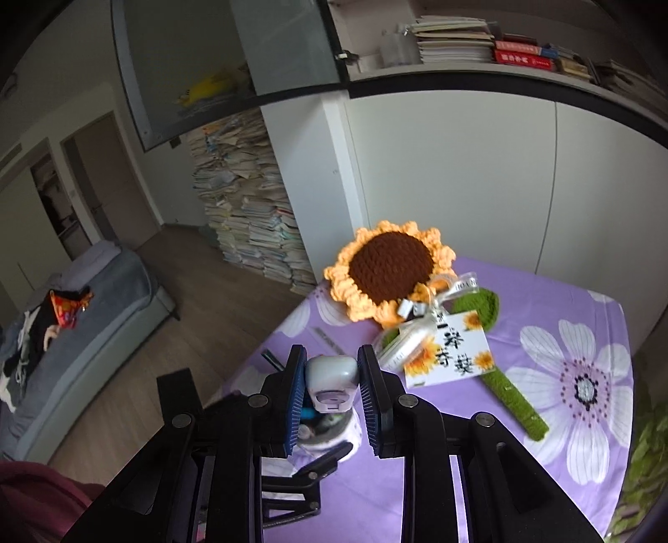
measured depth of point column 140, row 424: 810 millimetres.
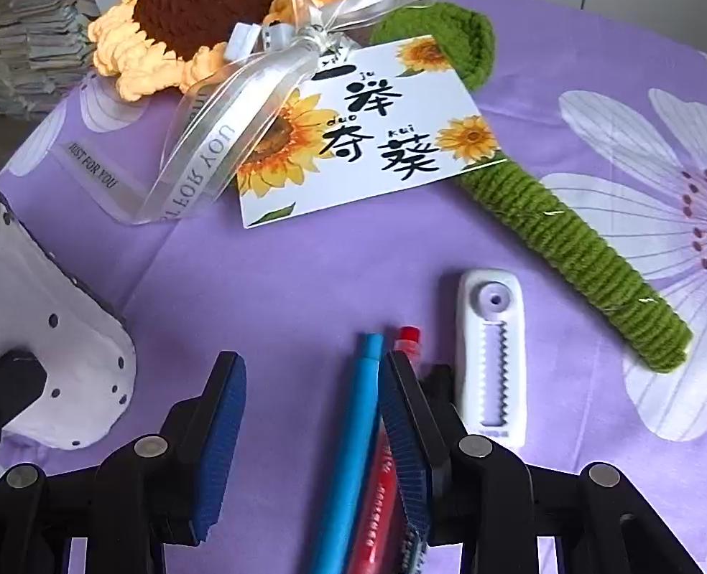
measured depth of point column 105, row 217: 206 millimetres.
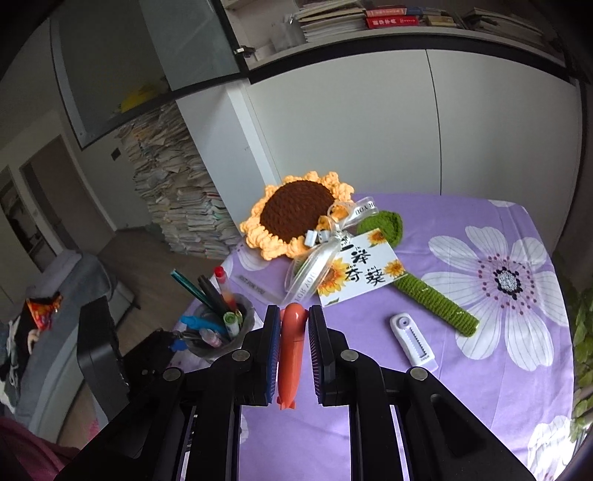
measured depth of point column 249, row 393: 64 millimetres.
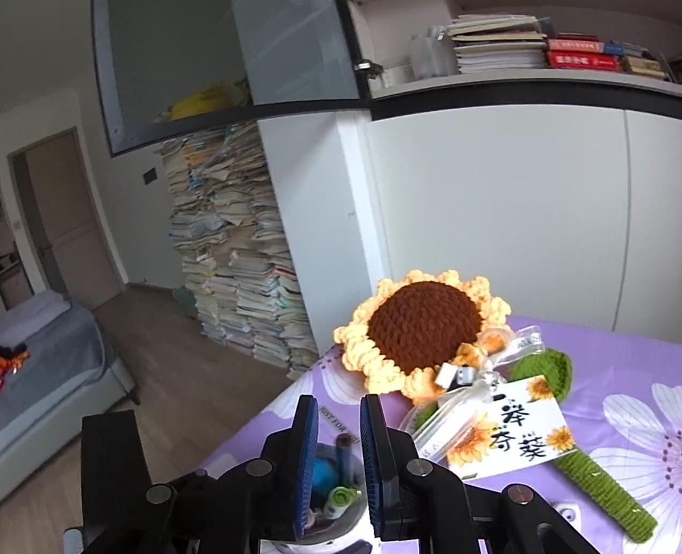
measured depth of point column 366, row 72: 600 millimetres.
